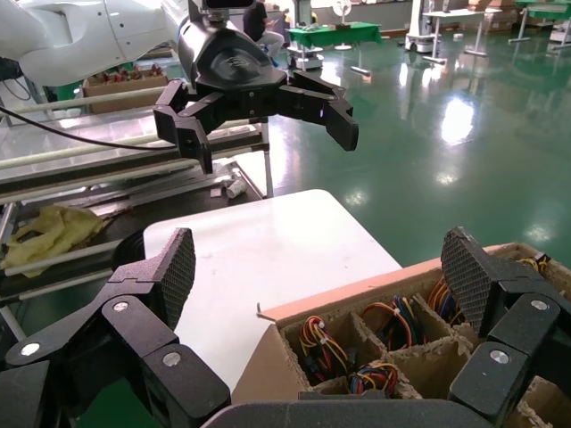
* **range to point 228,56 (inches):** 14
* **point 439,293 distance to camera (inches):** 20
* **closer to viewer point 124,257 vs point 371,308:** point 371,308
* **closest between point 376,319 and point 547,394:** point 547,394
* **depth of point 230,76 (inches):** 14
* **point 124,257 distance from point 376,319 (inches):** 55
